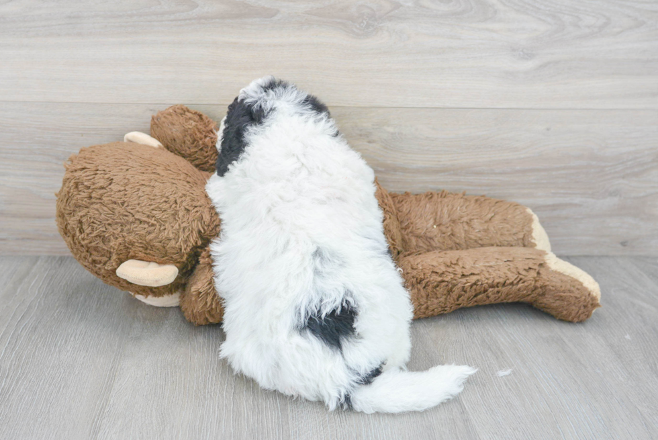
Question: What's the span of the stuffed animal along its longest direction? Roughly is fine.
Answer: 56cm

Question: The sheepadoodle puppy at (311,262) width? Roughly is fine.
Answer: 16cm

Question: is the stuffed animal thinner than 9cm across
Answer: no

Question: Please tell me the depth of the sheepadoodle puppy at (311,262) as seen from the camera. Roughly is fine.
Answer: 60cm

